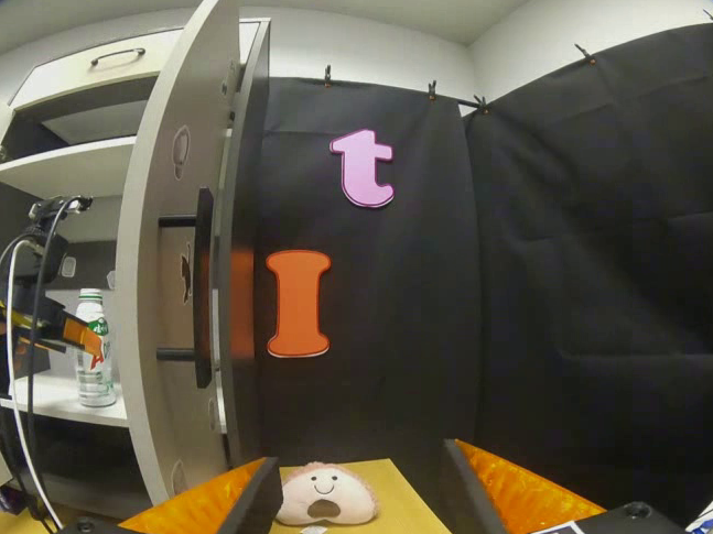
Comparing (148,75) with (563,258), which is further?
(563,258)

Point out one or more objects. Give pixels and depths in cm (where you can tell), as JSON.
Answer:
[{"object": "pale plush toy", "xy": [326, 493], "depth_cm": 54.7}, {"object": "dark handle", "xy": [202, 286]}, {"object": "bottle", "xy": [97, 383], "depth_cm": 40.3}]

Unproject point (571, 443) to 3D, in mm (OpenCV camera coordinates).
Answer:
(610, 535, 731)

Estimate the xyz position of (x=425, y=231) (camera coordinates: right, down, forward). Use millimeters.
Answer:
(210, -124, 1052)

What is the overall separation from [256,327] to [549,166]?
1001 millimetres

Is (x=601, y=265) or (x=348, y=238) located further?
(x=348, y=238)

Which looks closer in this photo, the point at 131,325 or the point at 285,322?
the point at 131,325

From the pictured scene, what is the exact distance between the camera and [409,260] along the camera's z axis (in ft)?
3.360

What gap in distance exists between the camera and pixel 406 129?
1.101 meters

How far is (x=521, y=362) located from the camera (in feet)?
3.056

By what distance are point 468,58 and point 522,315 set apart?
191.0 cm

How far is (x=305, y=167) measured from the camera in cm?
100.2

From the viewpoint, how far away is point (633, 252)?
2.233 feet

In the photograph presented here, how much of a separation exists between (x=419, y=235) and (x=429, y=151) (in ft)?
1.119

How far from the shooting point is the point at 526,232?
0.976 meters

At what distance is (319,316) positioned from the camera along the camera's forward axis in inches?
37.38

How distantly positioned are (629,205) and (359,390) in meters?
0.940

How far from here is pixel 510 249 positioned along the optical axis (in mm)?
1021
